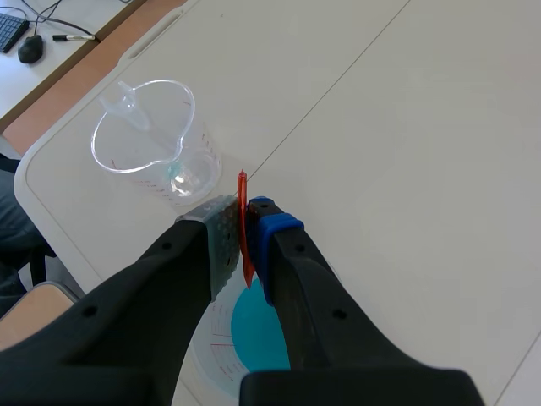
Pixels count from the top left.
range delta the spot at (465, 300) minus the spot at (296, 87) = -11 cm
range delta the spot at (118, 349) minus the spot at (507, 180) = -21 cm
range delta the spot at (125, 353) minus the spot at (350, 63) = -29 cm
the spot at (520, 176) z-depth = 27 cm
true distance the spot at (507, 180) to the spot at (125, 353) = 30 cm
